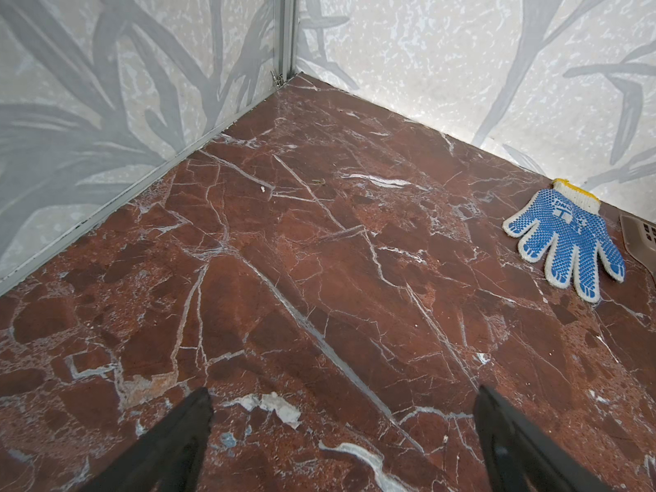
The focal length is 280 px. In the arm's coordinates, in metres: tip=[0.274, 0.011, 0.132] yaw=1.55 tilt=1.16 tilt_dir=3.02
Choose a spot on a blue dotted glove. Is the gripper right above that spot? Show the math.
Blue dotted glove: pixel (566, 243)
Where the gripper would land: (298, 445)
Offset right in the image ≈ 0.340 m
Offset up in the image ≈ 0.211 m
Image right, in the arm's axes = (cos(yaw), sin(yaw)) = (cos(1.55), sin(1.55)) = (0.021, 1.000)
Image up, in the arm's axes = (-sin(yaw), cos(yaw)) = (-1.000, 0.021)
Move = offset right × image right + offset up × image up = 0.340 × (0.021, 1.000) + 0.211 × (-1.000, 0.021) = (-0.204, 0.344) m
Goal = tip + move = (0.274, 0.011) + (-0.204, 0.344) = (0.070, 0.355) m
Length of the move = √((-0.204)² + 0.344²) = 0.400 m
Lined up (within 0.02 m)? 0.400 ≥ 0.02, so no
